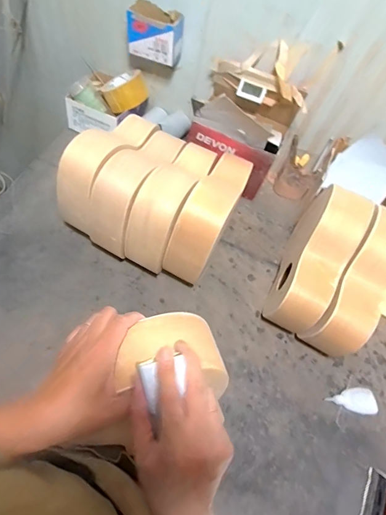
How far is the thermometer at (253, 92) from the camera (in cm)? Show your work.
Edge pixels: (237, 86), (264, 97)
True size ≈ 6.2 cm
Apparent size = √((264 − 237)² + (97 − 86)²) = 29 px
Focal length ≈ 340 px
Distance from the camera = focal length × true size / apparent size = 340 × 6.2 / 29 = 72.7 cm
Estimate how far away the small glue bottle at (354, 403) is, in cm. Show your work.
Edge pixels: (325, 398), (375, 414)
True size ≈ 9.5 cm
Apparent size = √((375 − 325)² + (414 − 398)²) = 52 px
Distance from the camera = focal length × true size / apparent size = 340 × 9.5 / 52 = 62.1 cm
